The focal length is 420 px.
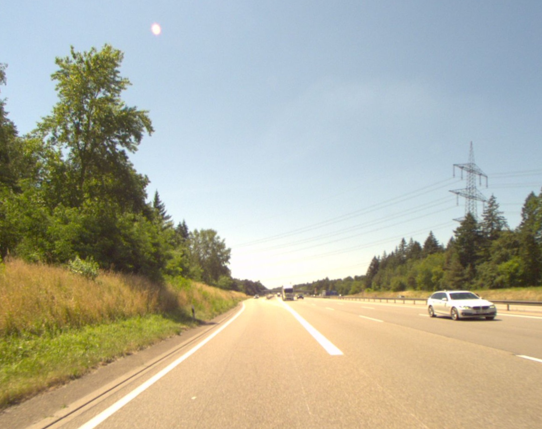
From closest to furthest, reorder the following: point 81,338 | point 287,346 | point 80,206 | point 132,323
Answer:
1. point 81,338
2. point 287,346
3. point 132,323
4. point 80,206

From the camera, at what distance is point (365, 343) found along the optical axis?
1305 cm

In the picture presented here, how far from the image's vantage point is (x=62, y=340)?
33.0ft

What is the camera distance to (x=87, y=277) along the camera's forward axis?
1724 centimetres

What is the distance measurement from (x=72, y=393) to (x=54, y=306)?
5323mm

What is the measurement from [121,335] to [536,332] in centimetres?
1455

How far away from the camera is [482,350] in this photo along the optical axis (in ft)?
36.2

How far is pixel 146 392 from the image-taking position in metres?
6.85

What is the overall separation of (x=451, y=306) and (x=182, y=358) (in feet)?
58.1

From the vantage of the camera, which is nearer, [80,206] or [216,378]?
[216,378]

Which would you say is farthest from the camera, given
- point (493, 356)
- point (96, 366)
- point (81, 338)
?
point (81, 338)

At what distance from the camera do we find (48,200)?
26940 millimetres

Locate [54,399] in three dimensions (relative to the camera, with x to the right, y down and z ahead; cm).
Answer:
(-354, 298, 629)

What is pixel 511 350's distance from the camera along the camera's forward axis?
10735 millimetres

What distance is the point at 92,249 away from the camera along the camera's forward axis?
23.6 meters

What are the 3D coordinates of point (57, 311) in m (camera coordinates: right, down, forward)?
(-6.06, 2.72, 11.41)

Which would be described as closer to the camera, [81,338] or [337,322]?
[81,338]

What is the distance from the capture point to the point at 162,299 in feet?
77.6

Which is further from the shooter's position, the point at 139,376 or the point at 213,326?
the point at 213,326

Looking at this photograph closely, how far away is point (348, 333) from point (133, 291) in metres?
10.8

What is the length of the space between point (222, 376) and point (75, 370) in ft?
9.83

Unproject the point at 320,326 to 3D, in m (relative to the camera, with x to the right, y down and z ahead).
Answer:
(2.36, 5.45, 20.03)

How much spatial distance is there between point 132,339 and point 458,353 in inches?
380
